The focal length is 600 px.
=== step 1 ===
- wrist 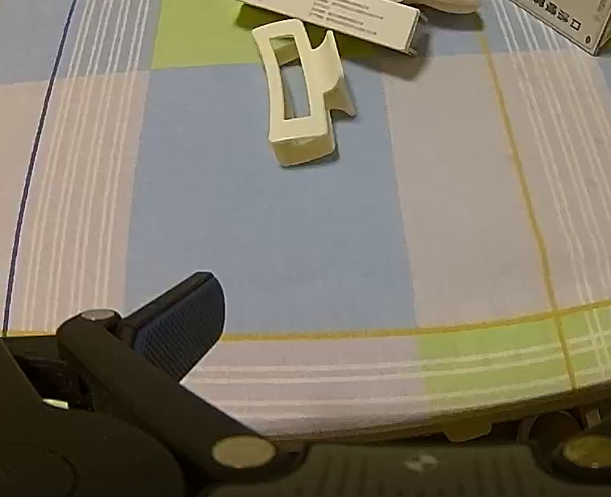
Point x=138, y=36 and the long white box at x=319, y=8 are 13.3cm apart.
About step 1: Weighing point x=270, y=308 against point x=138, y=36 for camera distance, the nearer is point x=270, y=308.
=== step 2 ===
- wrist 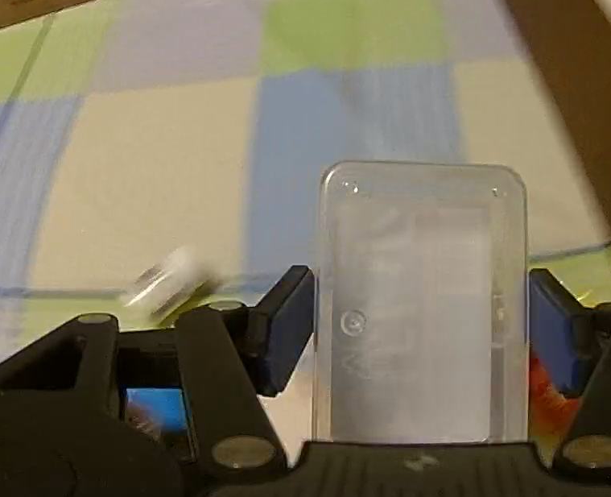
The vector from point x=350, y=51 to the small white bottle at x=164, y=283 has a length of 23.3cm.
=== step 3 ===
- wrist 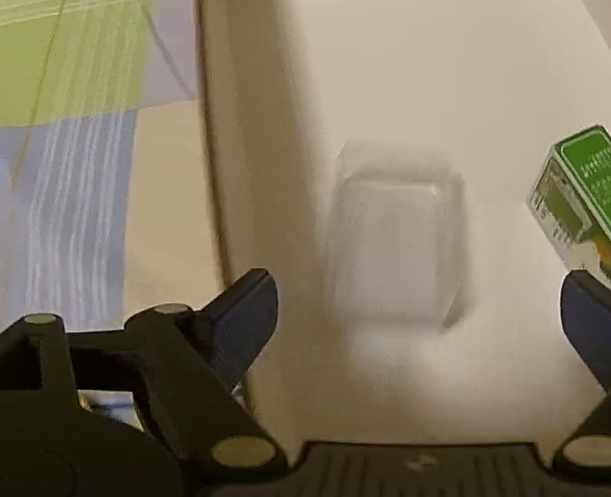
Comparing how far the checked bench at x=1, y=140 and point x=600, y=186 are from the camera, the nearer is point x=600, y=186.
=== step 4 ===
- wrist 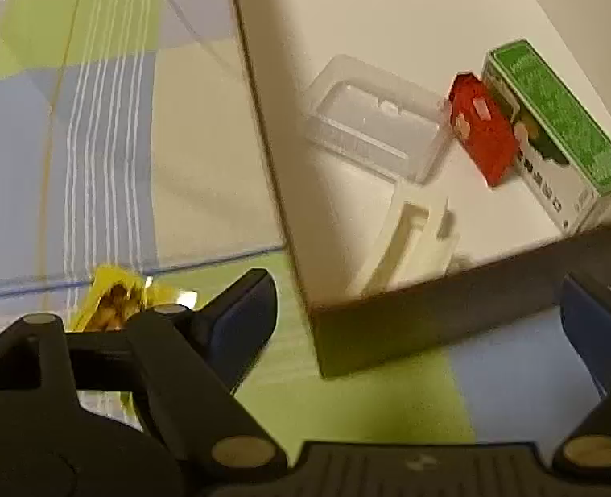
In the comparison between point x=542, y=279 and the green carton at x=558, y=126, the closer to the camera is point x=542, y=279.
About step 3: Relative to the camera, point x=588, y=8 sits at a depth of 34.9cm.
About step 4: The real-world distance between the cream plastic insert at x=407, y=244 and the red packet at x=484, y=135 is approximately 8.0cm.
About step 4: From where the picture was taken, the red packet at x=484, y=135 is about 33.8cm away.
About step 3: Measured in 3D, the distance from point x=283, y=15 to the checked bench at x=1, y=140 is 20.3cm.
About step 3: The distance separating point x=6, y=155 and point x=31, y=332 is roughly 29.5cm.
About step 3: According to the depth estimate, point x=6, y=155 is 34.4cm from the camera.
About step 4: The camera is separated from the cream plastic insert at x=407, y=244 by 33.1cm.
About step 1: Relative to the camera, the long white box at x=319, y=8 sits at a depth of 33.4cm.
